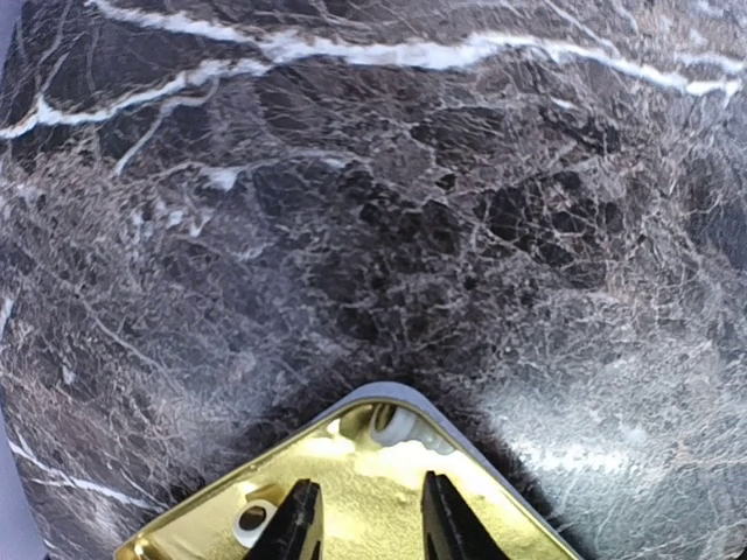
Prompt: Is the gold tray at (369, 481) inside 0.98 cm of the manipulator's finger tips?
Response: No

